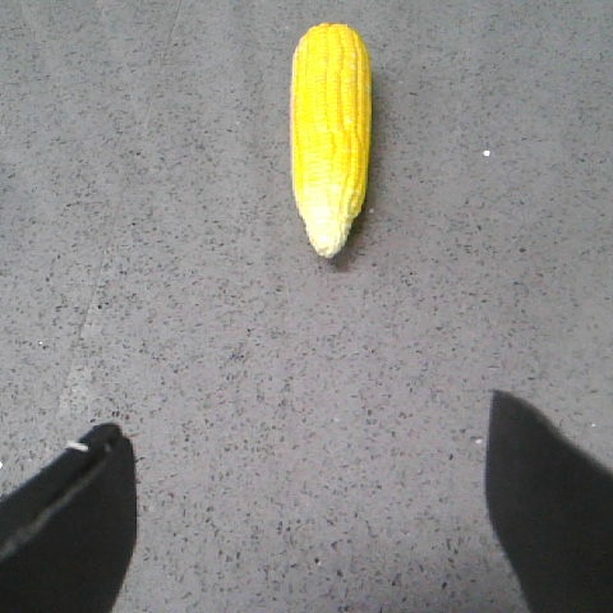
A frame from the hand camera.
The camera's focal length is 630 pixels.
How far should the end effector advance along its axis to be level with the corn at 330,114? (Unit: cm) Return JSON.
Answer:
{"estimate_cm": 27.6}
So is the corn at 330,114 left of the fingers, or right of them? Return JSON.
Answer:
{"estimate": "right"}
